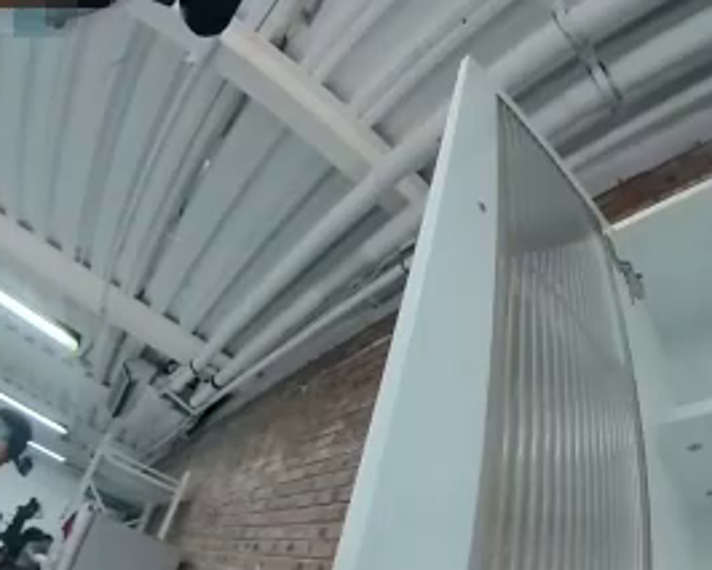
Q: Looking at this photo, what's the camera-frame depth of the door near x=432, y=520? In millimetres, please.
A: 113 mm
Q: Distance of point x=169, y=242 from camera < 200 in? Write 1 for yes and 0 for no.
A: 1
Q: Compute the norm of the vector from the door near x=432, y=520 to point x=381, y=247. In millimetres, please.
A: 1311 mm
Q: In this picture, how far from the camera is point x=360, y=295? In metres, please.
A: 1.567 m
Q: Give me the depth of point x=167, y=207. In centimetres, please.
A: 203.3 cm
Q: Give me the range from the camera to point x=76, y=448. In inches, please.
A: 157.3 in
